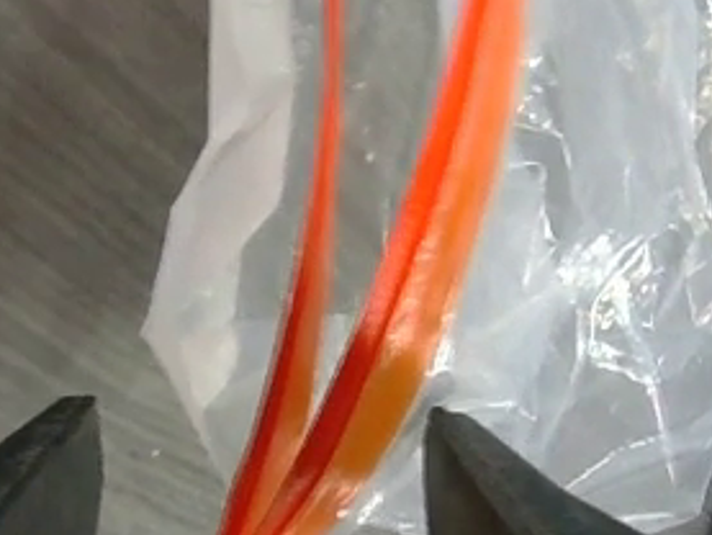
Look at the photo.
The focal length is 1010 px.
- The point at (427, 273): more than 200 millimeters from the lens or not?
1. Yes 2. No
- 2
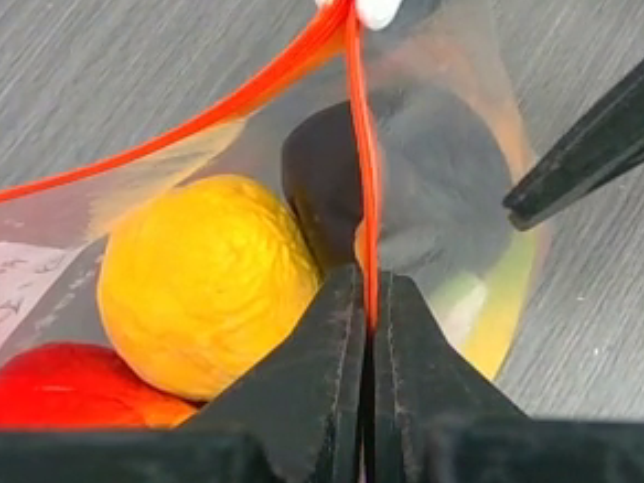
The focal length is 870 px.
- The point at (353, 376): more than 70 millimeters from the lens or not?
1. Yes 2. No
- 1
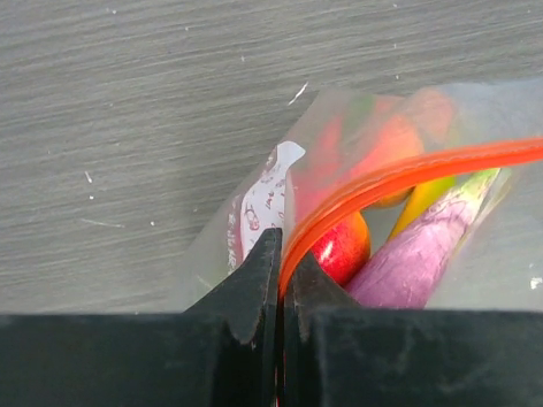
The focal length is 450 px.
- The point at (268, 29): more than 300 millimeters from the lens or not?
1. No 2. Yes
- 2
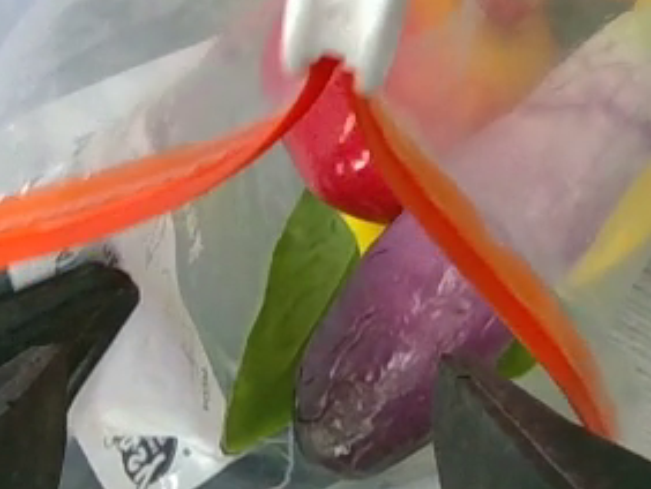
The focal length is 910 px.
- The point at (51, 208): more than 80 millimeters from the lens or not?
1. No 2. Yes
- 2
